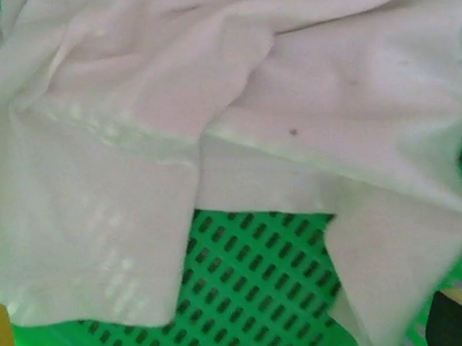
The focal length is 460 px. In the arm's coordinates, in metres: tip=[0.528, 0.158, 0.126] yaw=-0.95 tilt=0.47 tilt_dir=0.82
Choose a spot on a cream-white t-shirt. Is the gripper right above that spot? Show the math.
Cream-white t-shirt: pixel (229, 65)
Going straight down, the gripper lands at: (242, 230)
Gap right in the picture ≈ -0.001 m
Gap up in the picture ≈ 0.060 m
Picture right, in the arm's axes = (cos(yaw), sin(yaw)) = (cos(-0.95), sin(-0.95)) = (0.582, -0.813)
Picture up, in the arm's axes = (-sin(yaw), cos(yaw)) = (0.813, 0.582)
Move = gap right × picture right + gap up × picture up = -0.001 × (0.582, -0.813) + 0.060 × (0.813, 0.582) = (0.048, 0.036) m
Target = tip + move = (0.528, 0.158) + (0.048, 0.036) = (0.576, 0.194) m
Distance to move = √(0.048² + 0.036²) = 0.060 m
Lined up (within 0.02 m)? 0.060 ≥ 0.02, so no
